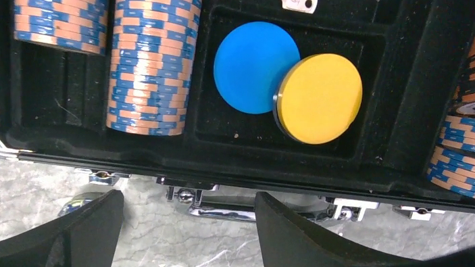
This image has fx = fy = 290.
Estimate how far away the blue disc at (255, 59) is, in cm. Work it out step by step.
Physical size: about 4.9 cm
Edge pixels: (230, 105), (275, 25)
Size in the image = sqrt((275 - 230)^2 + (105 - 25)^2) = 92 px
Distance = focal length * physical size / size in the image = 290 * 4.9 / 92 = 15.4 cm
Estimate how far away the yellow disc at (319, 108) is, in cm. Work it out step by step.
Physical size: about 4.9 cm
Edge pixels: (319, 55), (319, 143)
Size in the image = 143 - 55 = 88 px
Distance = focal length * physical size / size in the image = 290 * 4.9 / 88 = 16.1 cm
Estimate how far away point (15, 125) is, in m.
0.148
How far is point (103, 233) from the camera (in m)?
0.119
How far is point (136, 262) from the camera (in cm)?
20.5
